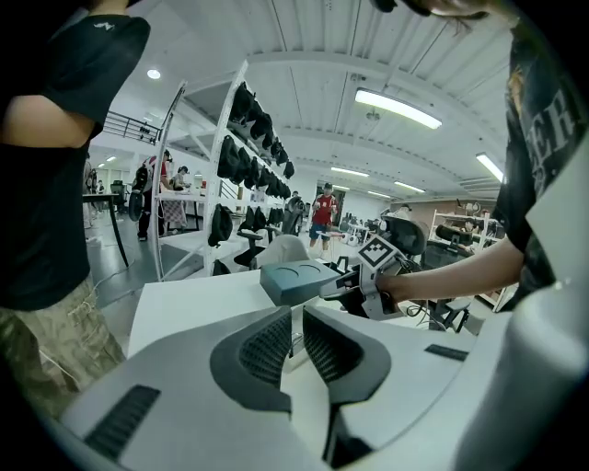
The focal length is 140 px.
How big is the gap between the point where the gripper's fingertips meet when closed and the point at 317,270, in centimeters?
39.8

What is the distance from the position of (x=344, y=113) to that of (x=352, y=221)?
299.4cm

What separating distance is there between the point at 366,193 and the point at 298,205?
12.827 feet

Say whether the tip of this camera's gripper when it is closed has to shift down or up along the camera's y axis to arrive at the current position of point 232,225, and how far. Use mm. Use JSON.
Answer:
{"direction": "up", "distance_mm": 140}

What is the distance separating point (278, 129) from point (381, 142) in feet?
8.09

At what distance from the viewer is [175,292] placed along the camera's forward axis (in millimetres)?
321

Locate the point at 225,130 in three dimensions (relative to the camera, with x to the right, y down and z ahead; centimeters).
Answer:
(-43.3, -65.2, 65.2)

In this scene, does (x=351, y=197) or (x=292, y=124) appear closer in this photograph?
(x=292, y=124)

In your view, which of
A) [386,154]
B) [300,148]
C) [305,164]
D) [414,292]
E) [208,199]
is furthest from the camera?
[305,164]

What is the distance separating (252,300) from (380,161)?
4.64 m

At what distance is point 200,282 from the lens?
0.40 metres

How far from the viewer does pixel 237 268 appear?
4.358 ft

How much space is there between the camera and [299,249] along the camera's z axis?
48.29 inches

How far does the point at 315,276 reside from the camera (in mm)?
452

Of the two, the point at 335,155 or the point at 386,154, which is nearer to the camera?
the point at 386,154

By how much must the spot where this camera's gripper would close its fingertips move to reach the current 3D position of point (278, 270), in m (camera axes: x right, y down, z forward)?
(-0.071, 0.051, 0.339)

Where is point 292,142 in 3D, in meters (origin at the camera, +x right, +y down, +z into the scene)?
(-0.154, -2.741, 3.468)

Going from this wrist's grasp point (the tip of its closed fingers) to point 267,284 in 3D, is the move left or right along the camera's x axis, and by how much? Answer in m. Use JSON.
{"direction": "left", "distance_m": 0.104}

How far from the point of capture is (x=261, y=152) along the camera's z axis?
1538mm

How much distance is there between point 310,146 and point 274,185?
2.80 meters

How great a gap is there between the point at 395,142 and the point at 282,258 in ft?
11.31

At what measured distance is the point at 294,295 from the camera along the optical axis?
36.9 cm

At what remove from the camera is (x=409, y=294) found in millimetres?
215

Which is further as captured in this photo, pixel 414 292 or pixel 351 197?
pixel 351 197

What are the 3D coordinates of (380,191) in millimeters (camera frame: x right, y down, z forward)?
(2801, -1606, 4188)

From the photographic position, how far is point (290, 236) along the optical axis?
1239 millimetres

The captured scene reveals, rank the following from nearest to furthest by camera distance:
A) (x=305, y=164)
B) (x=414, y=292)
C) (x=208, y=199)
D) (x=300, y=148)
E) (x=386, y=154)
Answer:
(x=414, y=292) → (x=208, y=199) → (x=386, y=154) → (x=300, y=148) → (x=305, y=164)
